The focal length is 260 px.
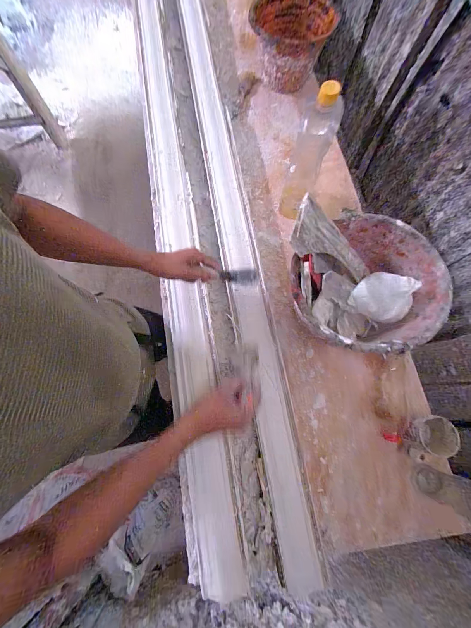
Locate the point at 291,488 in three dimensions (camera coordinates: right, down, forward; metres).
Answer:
(0.111, 0.353, 0.523)

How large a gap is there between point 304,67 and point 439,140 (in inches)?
22.38

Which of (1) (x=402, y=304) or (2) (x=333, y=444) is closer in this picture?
(1) (x=402, y=304)

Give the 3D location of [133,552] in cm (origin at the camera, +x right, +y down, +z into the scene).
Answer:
(-35.1, 81.2, 85.1)

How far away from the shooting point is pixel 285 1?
774 mm

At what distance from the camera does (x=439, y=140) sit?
973 millimetres

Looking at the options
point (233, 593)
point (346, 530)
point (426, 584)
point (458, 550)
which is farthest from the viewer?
point (458, 550)

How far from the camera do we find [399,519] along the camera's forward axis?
0.546 metres

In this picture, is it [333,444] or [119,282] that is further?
[119,282]

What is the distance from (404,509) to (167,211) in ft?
2.938

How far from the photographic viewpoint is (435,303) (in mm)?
506

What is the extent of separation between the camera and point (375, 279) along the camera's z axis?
0.531m

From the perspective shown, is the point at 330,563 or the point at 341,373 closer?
the point at 341,373

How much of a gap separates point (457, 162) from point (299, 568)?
1.259 metres

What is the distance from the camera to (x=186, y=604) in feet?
2.736

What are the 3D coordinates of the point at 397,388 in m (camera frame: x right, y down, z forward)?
(0.360, 0.166, 0.591)

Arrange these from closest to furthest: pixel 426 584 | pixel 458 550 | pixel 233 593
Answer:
pixel 233 593 < pixel 426 584 < pixel 458 550

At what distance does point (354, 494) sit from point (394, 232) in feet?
1.840

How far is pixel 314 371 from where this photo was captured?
2.091ft

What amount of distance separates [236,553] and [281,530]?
0.098 m

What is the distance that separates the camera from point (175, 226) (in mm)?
713

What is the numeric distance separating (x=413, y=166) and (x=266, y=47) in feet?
2.408

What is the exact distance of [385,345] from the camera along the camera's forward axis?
18.17 inches
